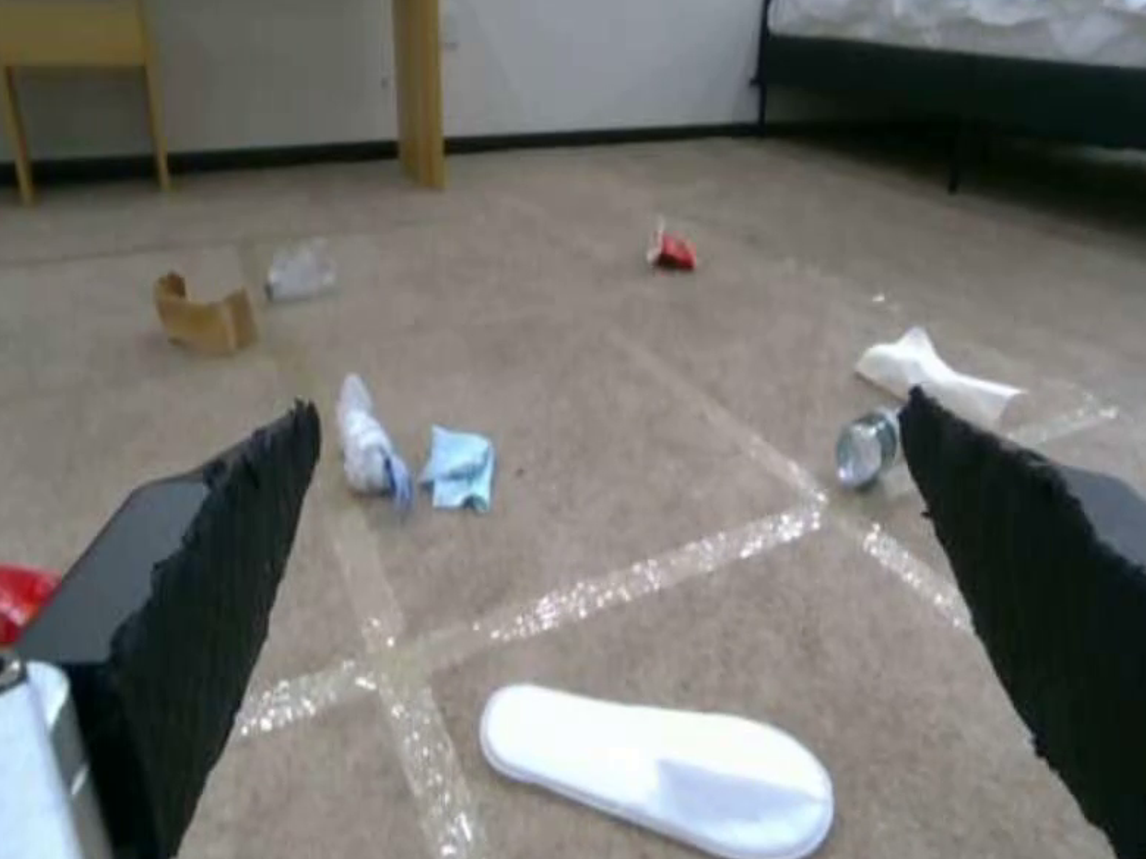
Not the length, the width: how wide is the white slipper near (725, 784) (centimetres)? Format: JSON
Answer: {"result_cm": 8.8}
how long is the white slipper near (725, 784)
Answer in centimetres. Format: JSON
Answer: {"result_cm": 27.1}
